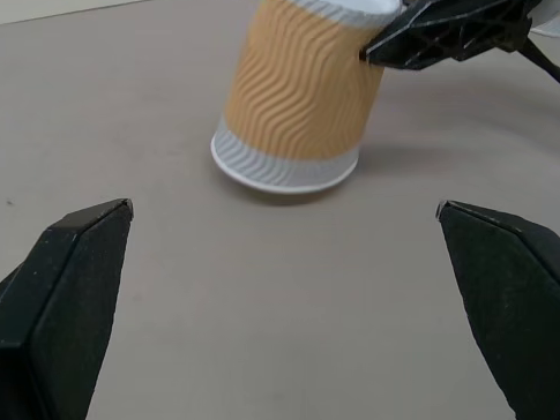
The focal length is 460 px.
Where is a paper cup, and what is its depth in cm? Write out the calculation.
Pixel: (296, 115)
Edges: (240, 59), (371, 103)
Span in the image = sqrt((371 - 240)^2 + (103 - 59)^2) = 138 px
Real span ≈ 6.2 cm
Depth = focal length * real span / span in the image = 460 * 6.2 / 138 = 20.7 cm
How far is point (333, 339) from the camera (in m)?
0.173
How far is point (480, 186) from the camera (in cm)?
25.2
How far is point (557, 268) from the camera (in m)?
0.068
